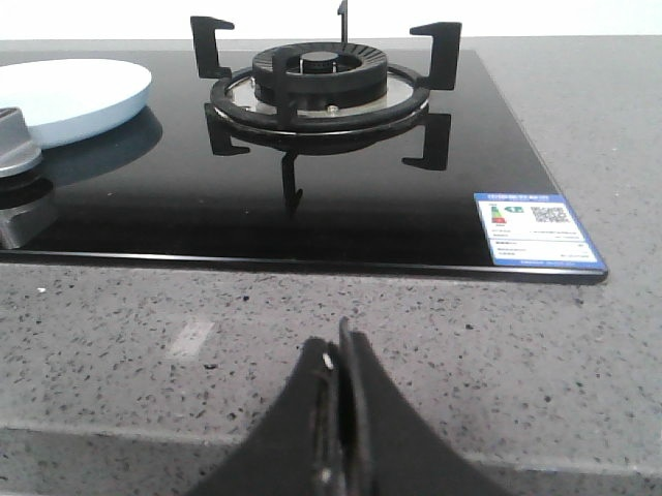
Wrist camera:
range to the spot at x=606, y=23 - 63.2 cm
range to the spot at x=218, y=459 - 15.5 cm
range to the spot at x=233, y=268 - 23.2 cm
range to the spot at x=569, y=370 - 18.0 cm
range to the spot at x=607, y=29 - 63.6 cm
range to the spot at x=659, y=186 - 29.5 cm
